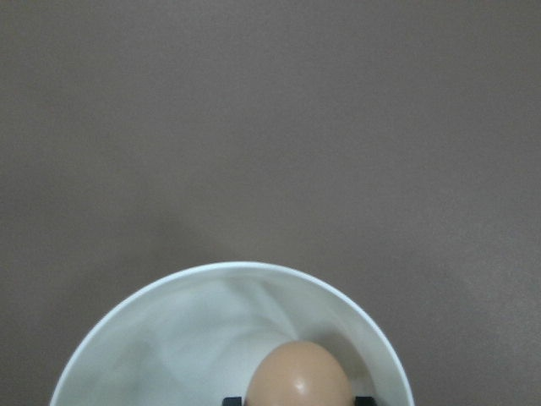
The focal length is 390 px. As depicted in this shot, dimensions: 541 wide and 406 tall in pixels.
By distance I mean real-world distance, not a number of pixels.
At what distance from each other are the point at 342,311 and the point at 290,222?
51 mm

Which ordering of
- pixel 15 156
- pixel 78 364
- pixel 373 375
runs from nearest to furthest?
pixel 78 364 < pixel 373 375 < pixel 15 156

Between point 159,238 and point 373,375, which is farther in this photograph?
point 159,238

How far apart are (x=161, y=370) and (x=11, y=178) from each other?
10.3cm

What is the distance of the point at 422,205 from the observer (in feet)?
0.59

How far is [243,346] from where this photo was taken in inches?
6.62

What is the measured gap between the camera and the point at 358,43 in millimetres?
180

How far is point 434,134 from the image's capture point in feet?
0.60

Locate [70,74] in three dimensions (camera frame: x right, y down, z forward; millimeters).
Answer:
(-86, -56, 169)

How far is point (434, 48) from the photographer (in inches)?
7.20

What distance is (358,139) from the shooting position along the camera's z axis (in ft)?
0.59

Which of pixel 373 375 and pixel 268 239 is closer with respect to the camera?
pixel 373 375

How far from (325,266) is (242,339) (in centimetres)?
4.8

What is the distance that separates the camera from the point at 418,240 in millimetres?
180

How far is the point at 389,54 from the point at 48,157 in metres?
0.16

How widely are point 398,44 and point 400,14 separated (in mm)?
14

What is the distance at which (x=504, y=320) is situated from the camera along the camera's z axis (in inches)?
7.19

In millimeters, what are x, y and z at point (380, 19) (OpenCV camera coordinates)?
(51, -85, 181)

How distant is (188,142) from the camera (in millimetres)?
172

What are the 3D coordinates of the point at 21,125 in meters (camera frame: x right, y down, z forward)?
(-0.106, -0.034, 0.166)

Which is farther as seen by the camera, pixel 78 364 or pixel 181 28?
pixel 181 28

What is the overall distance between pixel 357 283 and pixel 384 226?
0.03 meters

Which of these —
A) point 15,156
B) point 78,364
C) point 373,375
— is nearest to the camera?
point 78,364
